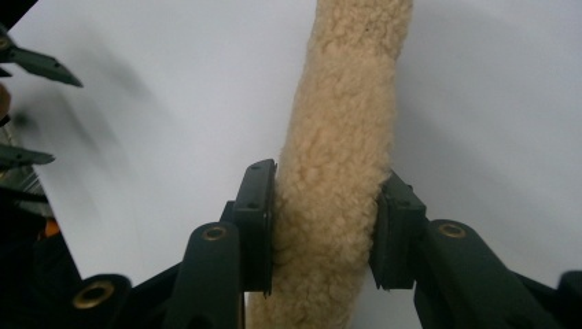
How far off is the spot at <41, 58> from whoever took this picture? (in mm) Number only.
212

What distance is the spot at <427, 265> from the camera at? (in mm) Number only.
66

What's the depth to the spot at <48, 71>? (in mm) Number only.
217

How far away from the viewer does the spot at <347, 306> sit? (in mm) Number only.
86

